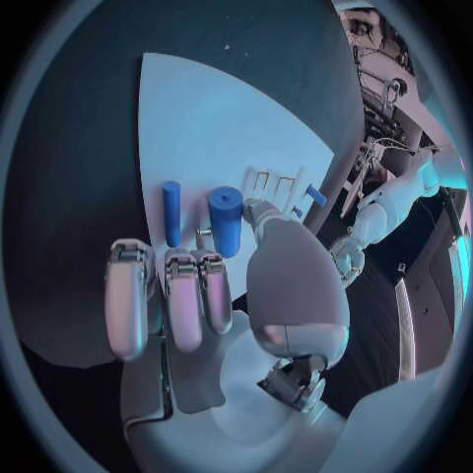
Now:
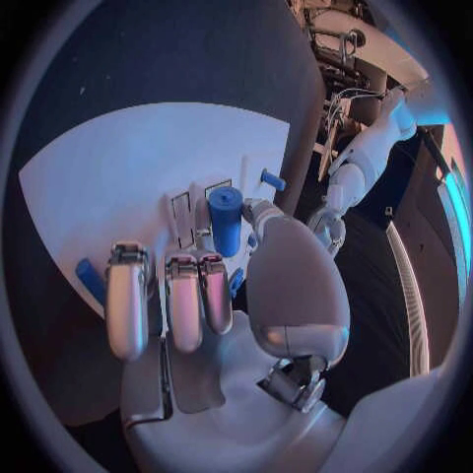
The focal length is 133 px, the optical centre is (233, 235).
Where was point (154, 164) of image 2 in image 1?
[252, 137]
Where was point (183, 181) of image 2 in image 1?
[264, 163]
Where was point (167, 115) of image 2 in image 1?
[270, 107]
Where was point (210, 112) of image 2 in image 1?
[293, 120]
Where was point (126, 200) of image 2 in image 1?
[225, 152]
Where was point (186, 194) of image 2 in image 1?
[266, 173]
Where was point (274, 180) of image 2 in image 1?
[316, 195]
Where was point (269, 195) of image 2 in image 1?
[306, 209]
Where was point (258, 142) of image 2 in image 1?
[312, 159]
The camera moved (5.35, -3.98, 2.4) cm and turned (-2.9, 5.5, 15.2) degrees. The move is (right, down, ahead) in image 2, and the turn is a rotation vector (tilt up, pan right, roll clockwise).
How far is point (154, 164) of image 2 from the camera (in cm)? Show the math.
In image 1: (252, 137)
Lens distortion: too large to triangulate
Estimated depth ≈ 9.5 cm
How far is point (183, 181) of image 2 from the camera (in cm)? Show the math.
In image 1: (264, 163)
Lens distortion: too large to triangulate
Estimated depth ≈ 12.6 cm
